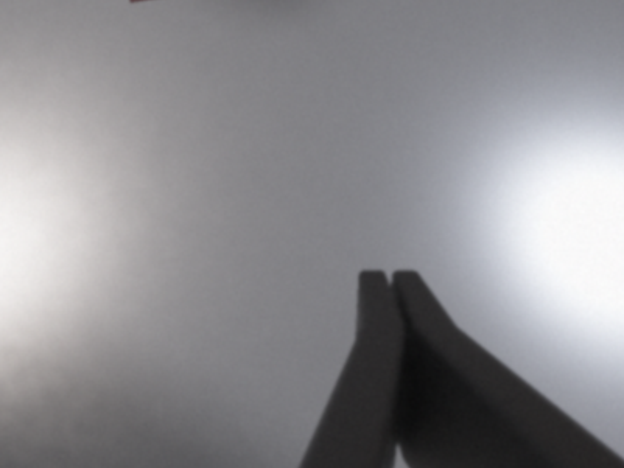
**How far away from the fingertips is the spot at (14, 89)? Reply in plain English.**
About 12.5 in straight-line.

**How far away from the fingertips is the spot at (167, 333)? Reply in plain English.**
About 13.3 in straight-line.

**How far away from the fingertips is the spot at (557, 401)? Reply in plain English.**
About 15.5 in straight-line.

